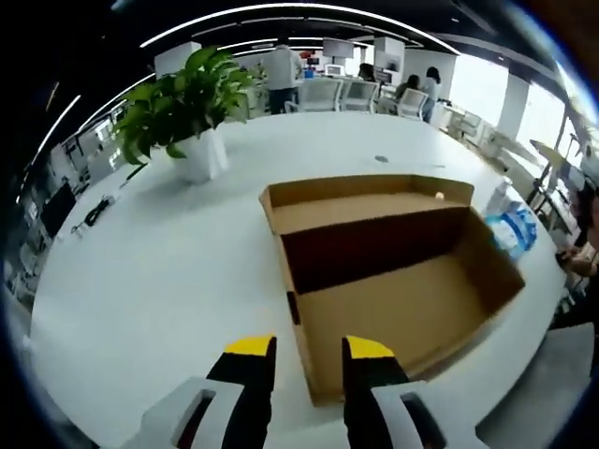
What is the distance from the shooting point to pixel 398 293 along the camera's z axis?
242 mm

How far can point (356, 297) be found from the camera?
24.0 centimetres

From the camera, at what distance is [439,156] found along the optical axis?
1.811 ft

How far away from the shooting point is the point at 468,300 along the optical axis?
22.4cm

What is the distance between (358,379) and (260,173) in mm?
454

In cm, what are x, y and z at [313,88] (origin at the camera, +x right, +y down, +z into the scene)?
(3.6, -162.6, 156.7)

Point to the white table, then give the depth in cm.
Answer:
[159, 270], 26.5 cm

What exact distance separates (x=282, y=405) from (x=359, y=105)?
279.2cm

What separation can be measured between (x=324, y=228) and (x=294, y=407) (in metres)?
0.197

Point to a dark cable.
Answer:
(94,215)

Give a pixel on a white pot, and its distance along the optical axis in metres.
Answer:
[201,154], 0.371 metres

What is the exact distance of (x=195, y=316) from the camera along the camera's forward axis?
0.222m

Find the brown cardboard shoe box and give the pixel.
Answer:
[394, 281]

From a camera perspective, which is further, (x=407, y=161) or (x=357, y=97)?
(x=357, y=97)

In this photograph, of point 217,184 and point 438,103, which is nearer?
point 217,184

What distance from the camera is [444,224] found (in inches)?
9.76

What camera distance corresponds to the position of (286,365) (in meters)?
0.191

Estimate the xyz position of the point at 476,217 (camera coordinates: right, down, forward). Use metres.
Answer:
(0.256, -0.044, 0.221)

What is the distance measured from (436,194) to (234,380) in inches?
15.45

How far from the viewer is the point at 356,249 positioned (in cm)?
23.6

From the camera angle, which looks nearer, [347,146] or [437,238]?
[437,238]
